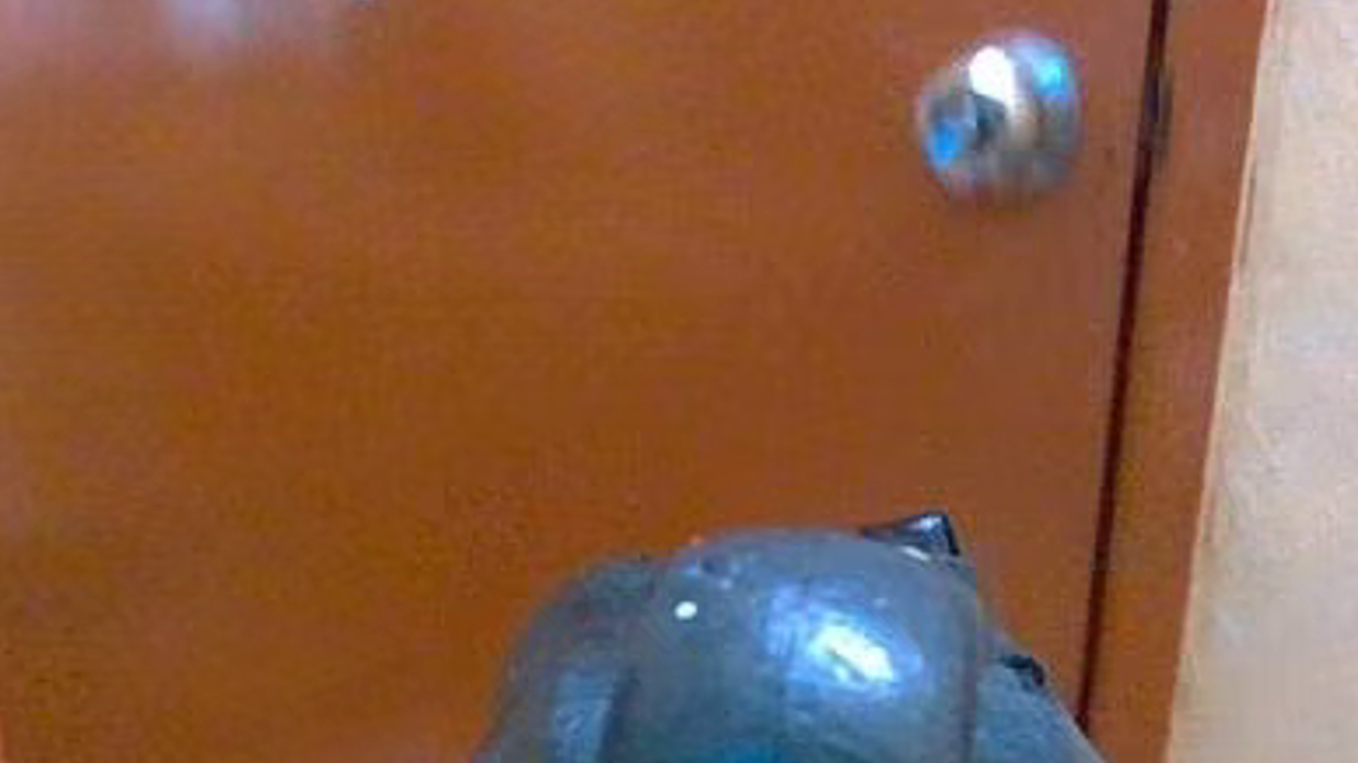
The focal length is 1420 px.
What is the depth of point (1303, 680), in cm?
57.0
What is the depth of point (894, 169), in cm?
59.3
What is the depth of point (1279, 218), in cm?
53.1
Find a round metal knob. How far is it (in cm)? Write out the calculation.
Location: (992, 113)
Opposite edges: (915, 113), (1076, 113)
Size in pixels = 1076 - 915 = 161 px
True size ≈ 6.4 cm
Depth = focal length · true size / size in pixels = 1420 · 6.4 / 161 = 56.4 cm
